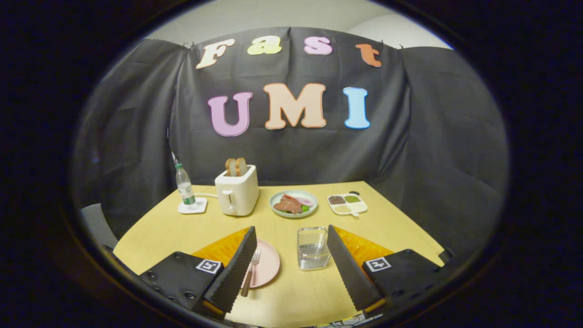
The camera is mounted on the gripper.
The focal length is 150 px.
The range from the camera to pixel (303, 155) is 0.910 metres.
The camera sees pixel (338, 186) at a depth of 0.863 metres.
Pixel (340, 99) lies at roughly 0.786 metres from the camera.
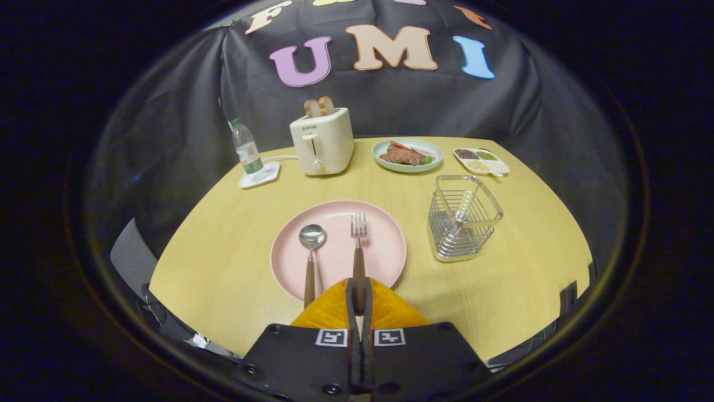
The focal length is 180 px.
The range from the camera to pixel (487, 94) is 0.498 metres.
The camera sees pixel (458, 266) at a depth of 0.233 metres.
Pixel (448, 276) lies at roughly 0.222 metres from the camera.
